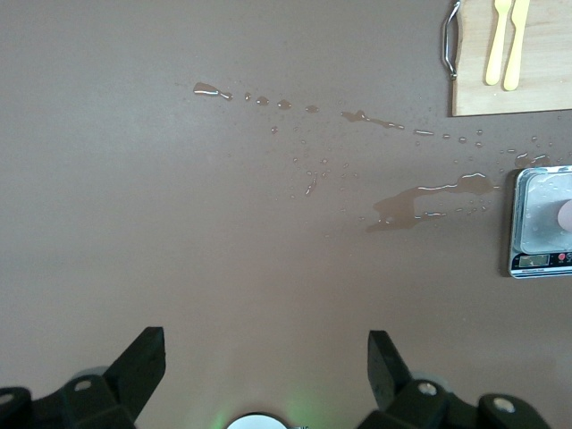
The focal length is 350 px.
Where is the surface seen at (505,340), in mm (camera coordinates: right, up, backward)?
(433, -244, -687)

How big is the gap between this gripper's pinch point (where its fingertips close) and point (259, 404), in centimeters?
63.2

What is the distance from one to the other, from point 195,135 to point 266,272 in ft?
0.90

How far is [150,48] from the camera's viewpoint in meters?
0.55

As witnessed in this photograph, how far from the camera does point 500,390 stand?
28.03 inches

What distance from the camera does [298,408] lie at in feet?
2.33

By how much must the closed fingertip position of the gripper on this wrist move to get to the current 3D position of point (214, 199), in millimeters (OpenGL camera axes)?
(-120, 95, -448)

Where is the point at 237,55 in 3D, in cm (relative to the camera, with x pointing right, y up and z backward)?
(-8.4, 26.4, -56.0)

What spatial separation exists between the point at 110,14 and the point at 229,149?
27.7cm

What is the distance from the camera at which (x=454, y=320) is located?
0.68 metres

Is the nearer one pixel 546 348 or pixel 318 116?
pixel 318 116

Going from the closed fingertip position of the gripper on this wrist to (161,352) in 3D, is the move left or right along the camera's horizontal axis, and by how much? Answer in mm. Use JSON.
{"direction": "left", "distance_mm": 45}

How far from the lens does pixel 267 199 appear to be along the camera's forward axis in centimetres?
61.4

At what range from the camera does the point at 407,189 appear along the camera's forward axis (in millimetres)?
615

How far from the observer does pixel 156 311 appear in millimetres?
657

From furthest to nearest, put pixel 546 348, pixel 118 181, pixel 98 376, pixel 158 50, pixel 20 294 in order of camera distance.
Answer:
pixel 546 348, pixel 20 294, pixel 118 181, pixel 158 50, pixel 98 376

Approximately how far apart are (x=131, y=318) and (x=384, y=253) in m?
0.49

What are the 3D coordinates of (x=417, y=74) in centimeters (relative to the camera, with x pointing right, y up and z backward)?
(21.4, 23.9, -57.2)

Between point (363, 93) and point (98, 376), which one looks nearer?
point (98, 376)

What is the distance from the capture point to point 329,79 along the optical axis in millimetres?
571

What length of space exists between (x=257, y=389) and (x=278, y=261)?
0.910 feet

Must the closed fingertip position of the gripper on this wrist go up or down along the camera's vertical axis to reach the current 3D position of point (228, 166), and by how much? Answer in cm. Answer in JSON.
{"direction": "up", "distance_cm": 15.2}

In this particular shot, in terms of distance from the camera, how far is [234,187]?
60.8 centimetres

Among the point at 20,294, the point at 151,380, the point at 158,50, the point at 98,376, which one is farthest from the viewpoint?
the point at 20,294

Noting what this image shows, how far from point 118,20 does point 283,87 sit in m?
0.28

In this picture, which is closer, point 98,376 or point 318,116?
point 98,376

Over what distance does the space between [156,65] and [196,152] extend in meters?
0.15
